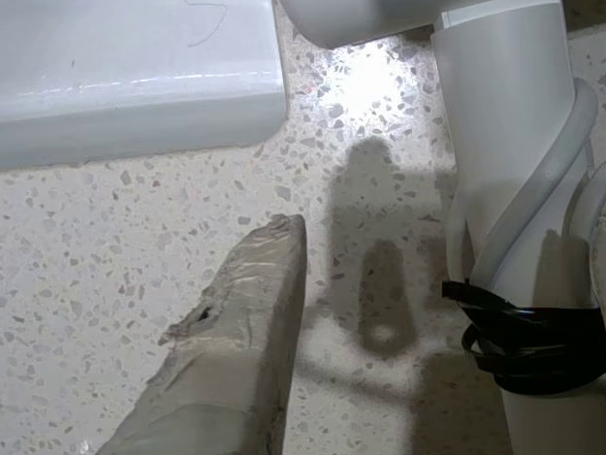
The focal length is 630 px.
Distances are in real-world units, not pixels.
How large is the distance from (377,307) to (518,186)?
0.087m

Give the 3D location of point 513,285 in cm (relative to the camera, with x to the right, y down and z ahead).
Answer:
(5.6, 1.5, 16.1)

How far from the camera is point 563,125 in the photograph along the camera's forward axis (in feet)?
0.513

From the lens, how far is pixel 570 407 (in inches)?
6.17

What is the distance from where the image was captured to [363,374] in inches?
9.29

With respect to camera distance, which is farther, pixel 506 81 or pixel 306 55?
pixel 306 55

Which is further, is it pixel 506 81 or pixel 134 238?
pixel 134 238

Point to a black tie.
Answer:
[533, 345]

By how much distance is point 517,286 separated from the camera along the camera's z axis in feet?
0.527

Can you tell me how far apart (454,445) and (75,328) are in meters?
0.154

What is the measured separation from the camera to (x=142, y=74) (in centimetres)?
22.5

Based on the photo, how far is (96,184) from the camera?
23.9 cm

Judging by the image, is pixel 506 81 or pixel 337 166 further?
pixel 337 166

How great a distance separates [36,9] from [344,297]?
0.141m

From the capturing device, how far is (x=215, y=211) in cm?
23.3

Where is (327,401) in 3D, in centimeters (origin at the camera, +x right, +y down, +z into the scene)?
(0.9, 6.7, 24.1)

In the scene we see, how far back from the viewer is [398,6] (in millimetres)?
157

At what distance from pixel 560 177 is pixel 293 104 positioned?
98mm
